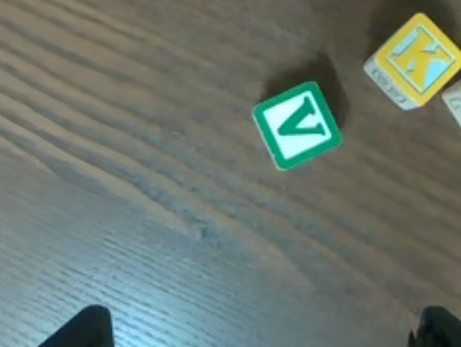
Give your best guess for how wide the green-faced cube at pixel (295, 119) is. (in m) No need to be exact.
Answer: 0.03 m
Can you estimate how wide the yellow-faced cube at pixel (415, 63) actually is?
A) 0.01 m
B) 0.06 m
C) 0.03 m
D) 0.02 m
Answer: C) 0.03 m
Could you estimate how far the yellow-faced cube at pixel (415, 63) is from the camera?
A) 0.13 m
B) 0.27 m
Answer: B) 0.27 m
